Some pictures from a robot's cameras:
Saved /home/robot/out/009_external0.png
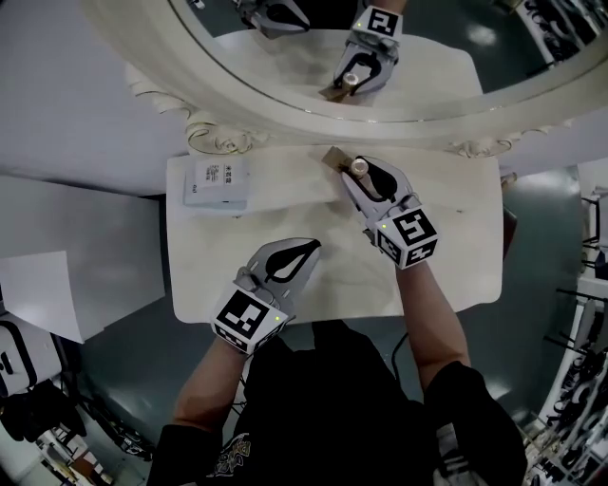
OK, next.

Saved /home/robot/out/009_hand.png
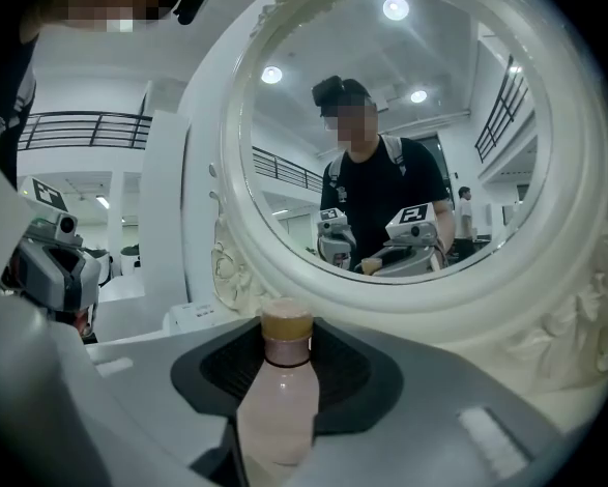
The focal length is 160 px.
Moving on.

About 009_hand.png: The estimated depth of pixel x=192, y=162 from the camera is 645 mm.
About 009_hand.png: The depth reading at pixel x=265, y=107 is 2464 mm.
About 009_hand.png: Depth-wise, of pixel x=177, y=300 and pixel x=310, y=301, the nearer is pixel x=310, y=301.
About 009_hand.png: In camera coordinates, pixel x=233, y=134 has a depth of 266 mm.
